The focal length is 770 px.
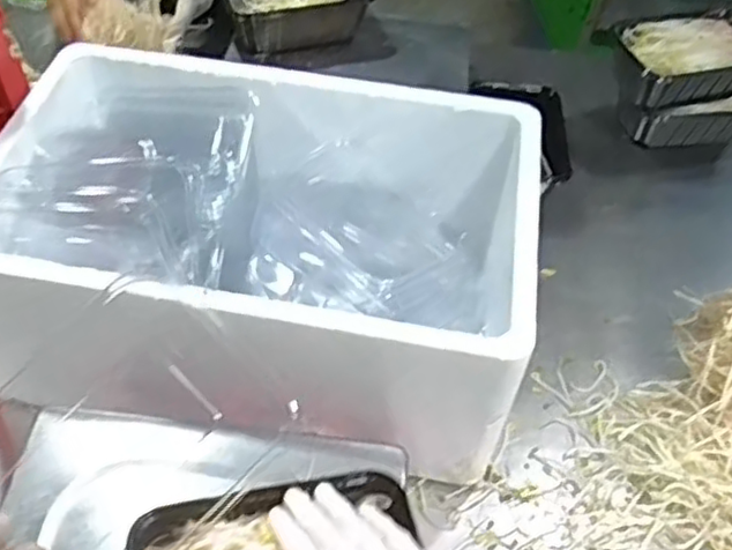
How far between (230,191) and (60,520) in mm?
331

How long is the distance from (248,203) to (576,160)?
1.571 feet

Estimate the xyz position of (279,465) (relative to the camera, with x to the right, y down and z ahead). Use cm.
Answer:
(-6.6, 14.5, 58.0)

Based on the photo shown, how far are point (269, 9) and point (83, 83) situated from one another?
26.7 centimetres

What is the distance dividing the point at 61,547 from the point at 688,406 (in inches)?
22.85

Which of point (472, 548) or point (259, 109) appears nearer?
point (472, 548)

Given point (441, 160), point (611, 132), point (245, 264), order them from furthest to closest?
point (611, 132) > point (441, 160) > point (245, 264)

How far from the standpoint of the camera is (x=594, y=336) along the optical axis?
2.808 ft

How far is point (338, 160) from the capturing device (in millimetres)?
811

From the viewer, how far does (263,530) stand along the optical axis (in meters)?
0.46

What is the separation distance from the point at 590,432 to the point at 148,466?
42.2cm

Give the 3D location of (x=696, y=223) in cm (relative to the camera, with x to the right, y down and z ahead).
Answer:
(43.1, -6.6, 104.1)

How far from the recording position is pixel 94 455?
0.58m

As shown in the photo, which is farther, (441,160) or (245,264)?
(441,160)

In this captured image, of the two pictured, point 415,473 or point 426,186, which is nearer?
point 415,473

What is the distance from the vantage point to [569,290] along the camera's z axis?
0.88 m

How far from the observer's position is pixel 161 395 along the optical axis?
0.71 metres

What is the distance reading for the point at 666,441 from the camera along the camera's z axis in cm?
74.0

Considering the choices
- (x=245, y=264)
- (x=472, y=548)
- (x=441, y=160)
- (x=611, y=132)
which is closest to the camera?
(x=472, y=548)

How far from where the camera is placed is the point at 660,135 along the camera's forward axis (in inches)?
41.31

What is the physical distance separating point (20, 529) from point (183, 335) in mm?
216

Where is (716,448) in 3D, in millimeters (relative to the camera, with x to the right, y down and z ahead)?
(324, 162, 730)

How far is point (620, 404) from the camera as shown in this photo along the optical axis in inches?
30.47
